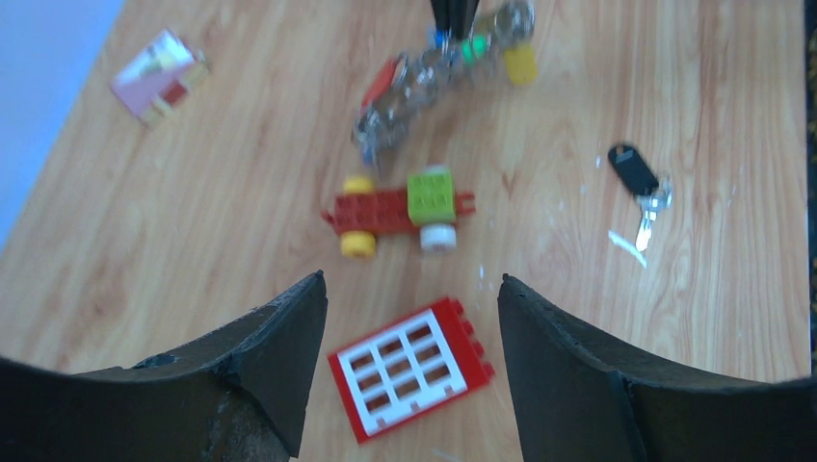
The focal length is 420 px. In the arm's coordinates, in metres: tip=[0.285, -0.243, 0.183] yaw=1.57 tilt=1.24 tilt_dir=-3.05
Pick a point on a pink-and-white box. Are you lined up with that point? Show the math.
Pink-and-white box: pixel (159, 78)
Where the gripper would land if lowered straight down: (467, 329)
Gap right in the picture: about -0.310 m
Gap up in the picture: about 0.260 m
Picture right, in the arm's axes = (cos(yaw), sin(yaw)) = (cos(1.57), sin(1.57)) = (0.001, 1.000)
Picture up, in the arm's axes = (-sin(yaw), cos(yaw)) = (-1.000, 0.001)
Move = gap right * picture right + gap up * picture up = -0.310 * (0.001, 1.000) + 0.260 * (-1.000, 0.001) = (-0.260, -0.310) m
Target = tip + move = (0.285, -0.243) + (-0.260, -0.310) = (0.025, -0.553) m
Length of the move = sqrt((-0.260)^2 + (-0.310)^2) = 0.405 m
Lined up (within 0.02 m)? 0.405 >= 0.02, so no
